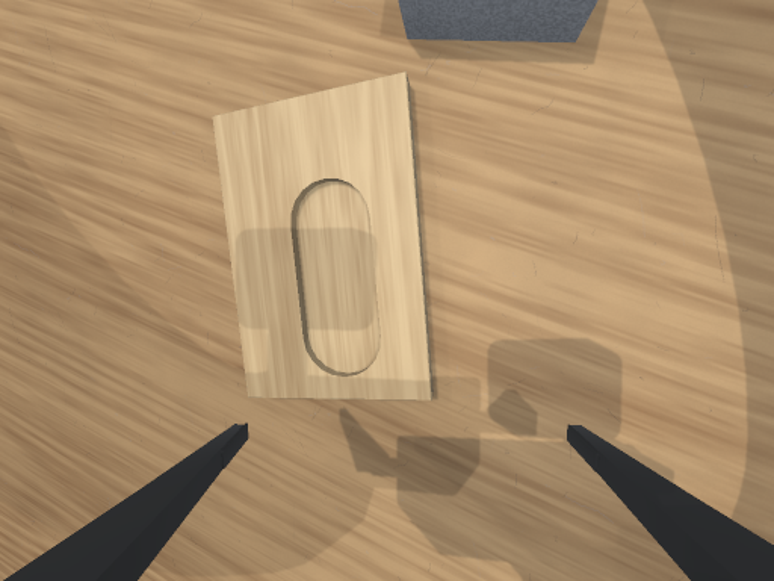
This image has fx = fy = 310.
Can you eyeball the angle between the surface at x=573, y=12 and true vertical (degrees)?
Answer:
roughly 0 degrees
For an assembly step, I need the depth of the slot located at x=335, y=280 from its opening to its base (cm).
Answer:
roughly 0.5 cm
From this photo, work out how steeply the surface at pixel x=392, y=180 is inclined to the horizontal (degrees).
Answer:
roughly 0 degrees
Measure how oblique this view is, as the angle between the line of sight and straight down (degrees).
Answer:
roughly 14 degrees
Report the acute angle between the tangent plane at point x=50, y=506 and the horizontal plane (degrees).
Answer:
roughly 0 degrees
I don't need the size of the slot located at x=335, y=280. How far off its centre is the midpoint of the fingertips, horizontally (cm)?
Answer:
roughly 6.4 cm
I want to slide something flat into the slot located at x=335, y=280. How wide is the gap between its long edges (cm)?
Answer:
roughly 4.1 cm
